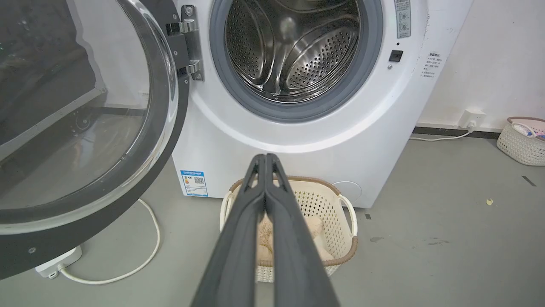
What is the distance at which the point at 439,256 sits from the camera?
0.571m

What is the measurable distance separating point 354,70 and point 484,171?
2.997ft

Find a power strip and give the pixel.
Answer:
(59, 260)

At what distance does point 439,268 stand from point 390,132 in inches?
16.17

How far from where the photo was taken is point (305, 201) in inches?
24.54

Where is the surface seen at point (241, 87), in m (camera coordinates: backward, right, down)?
(-0.468, -0.067, -0.137)

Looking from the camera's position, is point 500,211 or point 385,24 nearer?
point 385,24

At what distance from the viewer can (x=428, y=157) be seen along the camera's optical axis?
3.085 ft

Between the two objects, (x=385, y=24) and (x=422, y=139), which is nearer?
(x=385, y=24)

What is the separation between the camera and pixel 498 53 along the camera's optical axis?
33.21 inches

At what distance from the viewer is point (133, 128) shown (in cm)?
34.2

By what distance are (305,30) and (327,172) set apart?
0.481m

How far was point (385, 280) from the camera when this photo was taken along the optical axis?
51.9 centimetres

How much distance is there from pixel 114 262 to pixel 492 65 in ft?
5.246

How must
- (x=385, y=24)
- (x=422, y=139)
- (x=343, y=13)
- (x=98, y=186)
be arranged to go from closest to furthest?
1. (x=98, y=186)
2. (x=385, y=24)
3. (x=343, y=13)
4. (x=422, y=139)

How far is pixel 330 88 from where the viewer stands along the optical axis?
0.488 meters

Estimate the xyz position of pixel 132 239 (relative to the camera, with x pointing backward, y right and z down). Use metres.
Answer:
(-0.577, -0.391, 0.256)

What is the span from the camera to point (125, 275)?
497 mm
